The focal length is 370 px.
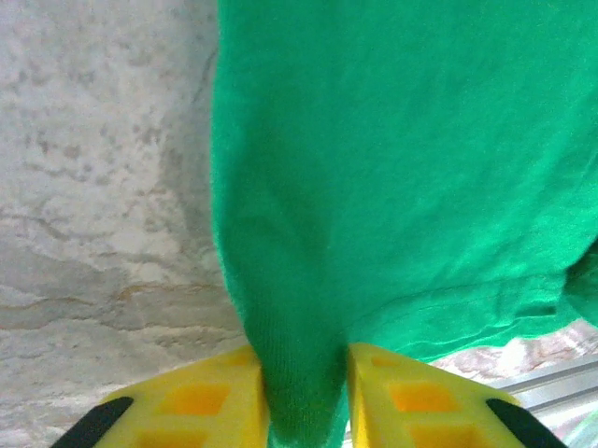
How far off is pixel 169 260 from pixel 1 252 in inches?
1.14

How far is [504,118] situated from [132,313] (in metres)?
0.096

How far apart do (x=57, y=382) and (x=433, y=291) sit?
0.100m

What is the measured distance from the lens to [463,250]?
0.336 ft

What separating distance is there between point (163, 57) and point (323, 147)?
3.3 centimetres

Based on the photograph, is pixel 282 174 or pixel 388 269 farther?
pixel 388 269

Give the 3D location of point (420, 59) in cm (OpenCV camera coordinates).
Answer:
(2.2, -3.1, 6.9)

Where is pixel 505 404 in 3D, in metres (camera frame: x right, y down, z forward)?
(0.034, 0.030, 0.061)

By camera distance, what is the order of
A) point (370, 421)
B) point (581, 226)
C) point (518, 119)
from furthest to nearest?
point (581, 226) → point (518, 119) → point (370, 421)

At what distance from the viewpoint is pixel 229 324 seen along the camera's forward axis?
0.094 meters

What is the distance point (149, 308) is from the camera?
0.083 meters

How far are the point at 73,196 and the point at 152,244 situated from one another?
17 mm

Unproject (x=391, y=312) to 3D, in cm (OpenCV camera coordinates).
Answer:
(2.6, 2.5, 10.6)

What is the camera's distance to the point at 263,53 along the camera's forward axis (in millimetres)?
61

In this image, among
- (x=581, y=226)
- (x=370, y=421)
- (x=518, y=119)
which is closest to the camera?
(x=370, y=421)

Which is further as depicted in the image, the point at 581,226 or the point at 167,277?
the point at 581,226

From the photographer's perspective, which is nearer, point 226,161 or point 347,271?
point 226,161

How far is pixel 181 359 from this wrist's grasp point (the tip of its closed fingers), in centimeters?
3.3

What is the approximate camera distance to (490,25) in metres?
0.070

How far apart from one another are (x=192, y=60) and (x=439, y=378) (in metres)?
0.073

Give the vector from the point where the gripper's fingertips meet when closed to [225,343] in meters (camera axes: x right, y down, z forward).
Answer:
(-0.022, -0.003, 0.004)

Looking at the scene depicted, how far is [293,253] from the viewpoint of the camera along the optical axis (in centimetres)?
8.3

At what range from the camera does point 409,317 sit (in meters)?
0.110

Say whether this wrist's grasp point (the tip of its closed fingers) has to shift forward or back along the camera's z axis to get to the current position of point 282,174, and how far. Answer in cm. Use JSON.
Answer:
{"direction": "back", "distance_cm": 2.0}

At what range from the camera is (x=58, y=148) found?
0.197 ft

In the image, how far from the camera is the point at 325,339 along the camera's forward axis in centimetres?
9.4

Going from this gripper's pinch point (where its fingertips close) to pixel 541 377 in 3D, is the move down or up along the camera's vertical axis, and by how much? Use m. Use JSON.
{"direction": "down", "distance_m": 0.045}
